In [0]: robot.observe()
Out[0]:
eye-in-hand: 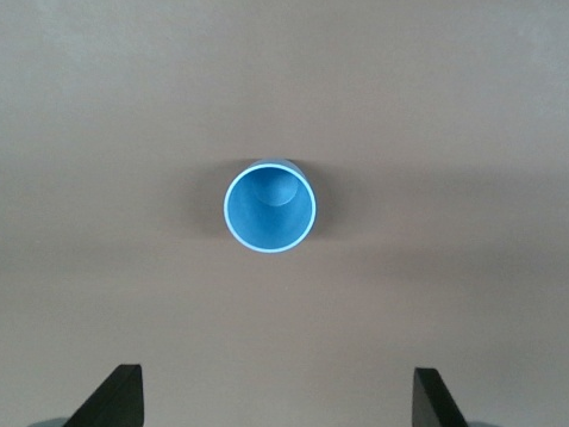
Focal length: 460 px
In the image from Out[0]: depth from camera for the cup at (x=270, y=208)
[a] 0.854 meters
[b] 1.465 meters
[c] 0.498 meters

[c]

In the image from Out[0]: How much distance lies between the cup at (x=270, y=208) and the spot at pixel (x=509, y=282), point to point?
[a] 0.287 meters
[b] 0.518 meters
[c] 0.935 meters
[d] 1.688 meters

[a]

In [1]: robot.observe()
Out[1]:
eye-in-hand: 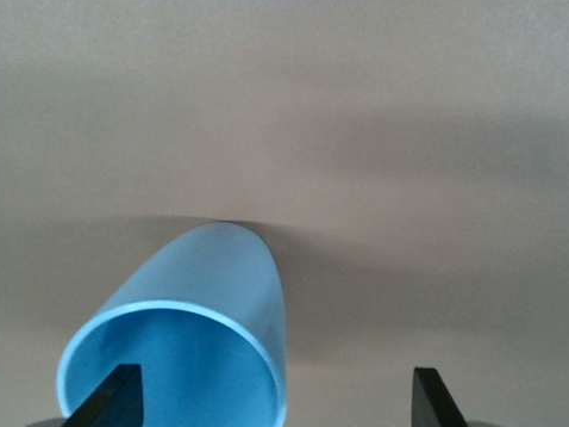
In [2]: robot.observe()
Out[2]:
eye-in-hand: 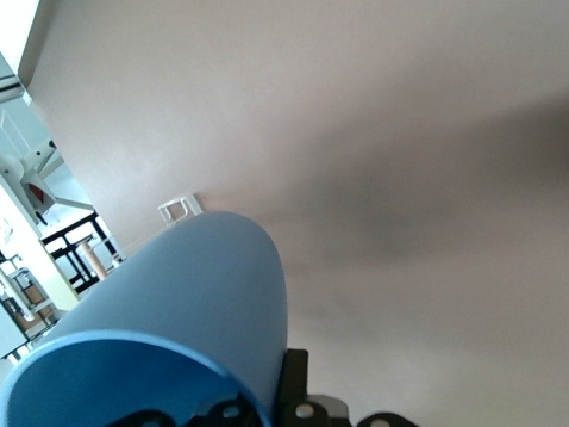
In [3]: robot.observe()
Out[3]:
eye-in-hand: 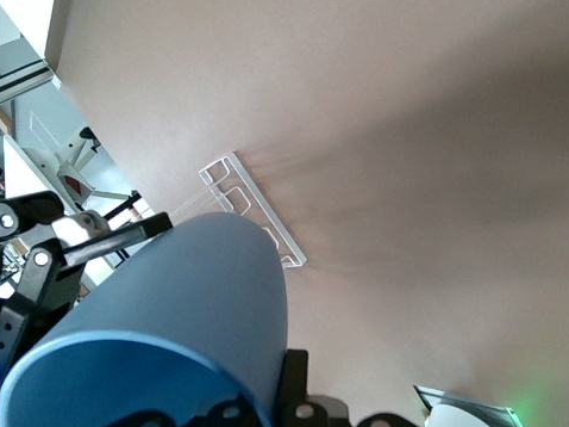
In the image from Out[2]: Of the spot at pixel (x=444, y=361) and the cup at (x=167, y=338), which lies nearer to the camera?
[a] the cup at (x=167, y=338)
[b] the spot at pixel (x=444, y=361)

[a]

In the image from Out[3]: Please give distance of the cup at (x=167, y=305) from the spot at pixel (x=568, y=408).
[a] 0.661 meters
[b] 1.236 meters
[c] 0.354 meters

[a]

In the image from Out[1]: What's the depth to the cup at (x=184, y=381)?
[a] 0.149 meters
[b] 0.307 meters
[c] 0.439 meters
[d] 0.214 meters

[d]

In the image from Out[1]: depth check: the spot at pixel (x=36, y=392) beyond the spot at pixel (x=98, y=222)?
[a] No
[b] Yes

[b]

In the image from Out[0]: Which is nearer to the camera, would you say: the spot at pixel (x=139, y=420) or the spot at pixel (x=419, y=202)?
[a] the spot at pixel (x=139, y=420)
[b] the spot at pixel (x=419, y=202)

[a]

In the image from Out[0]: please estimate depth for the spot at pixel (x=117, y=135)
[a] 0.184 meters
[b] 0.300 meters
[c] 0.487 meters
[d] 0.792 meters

[c]

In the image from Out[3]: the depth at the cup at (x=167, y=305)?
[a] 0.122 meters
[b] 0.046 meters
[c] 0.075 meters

[a]

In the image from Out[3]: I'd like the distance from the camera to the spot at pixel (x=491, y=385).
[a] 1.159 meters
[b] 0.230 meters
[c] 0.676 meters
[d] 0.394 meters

[c]

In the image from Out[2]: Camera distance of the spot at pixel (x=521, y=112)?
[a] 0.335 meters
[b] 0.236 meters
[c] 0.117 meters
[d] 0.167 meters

[a]

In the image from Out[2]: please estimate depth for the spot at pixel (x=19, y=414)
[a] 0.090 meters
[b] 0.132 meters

[b]

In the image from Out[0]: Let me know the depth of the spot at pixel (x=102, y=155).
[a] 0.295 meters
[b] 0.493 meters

[b]

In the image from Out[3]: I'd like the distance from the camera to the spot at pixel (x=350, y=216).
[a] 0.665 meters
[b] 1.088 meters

[a]

